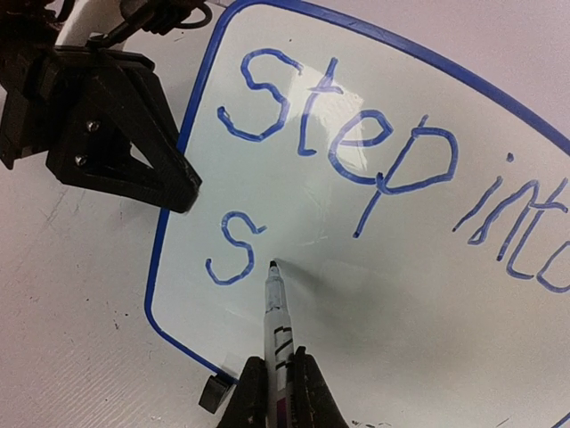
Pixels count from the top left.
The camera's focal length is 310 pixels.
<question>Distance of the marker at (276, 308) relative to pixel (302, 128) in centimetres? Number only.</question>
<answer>6.9</answer>
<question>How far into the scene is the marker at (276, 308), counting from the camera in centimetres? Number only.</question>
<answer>10.8</answer>
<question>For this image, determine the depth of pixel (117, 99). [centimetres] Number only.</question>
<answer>12.0</answer>
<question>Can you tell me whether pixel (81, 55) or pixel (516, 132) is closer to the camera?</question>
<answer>pixel (516, 132)</answer>
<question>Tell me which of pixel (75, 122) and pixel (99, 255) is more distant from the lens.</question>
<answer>pixel (99, 255)</answer>
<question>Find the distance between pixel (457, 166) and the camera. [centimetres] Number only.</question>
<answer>10.2</answer>
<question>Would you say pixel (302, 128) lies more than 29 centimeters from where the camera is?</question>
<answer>No.</answer>
